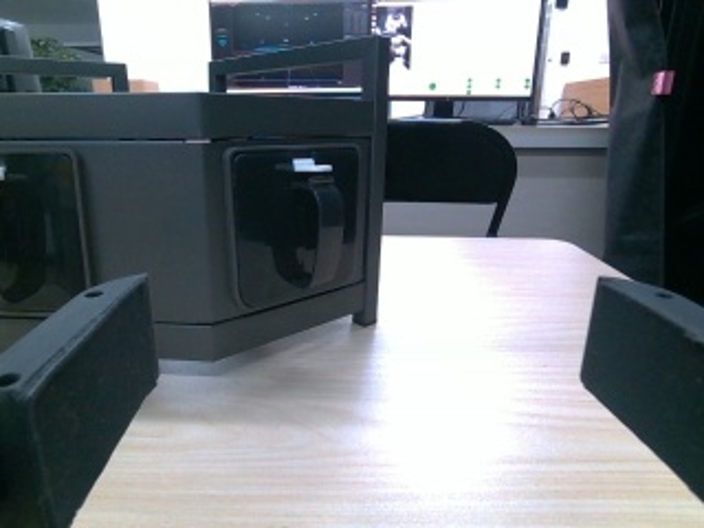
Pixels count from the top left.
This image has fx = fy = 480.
Operator: Tell me the distance from the viewpoint to the spot at pixel x=95, y=163. Roughly is fine.
Robot: 7 inches.
Operator: between the spot at pixel x=474, y=309 and the spot at pixel x=625, y=452 which is further from camera
Robot: The spot at pixel x=474, y=309.
Operator: Depth to the spot at pixel x=168, y=284, please. Roughly is fine.
Robot: 7 inches.
Operator: The spot at pixel x=482, y=403 and the spot at pixel x=595, y=128: how much farther off is the second one? Roughly is fine.
Robot: 53 inches.
Operator: depth of the spot at pixel x=177, y=504
Roughly is fine.
Robot: 5 inches.
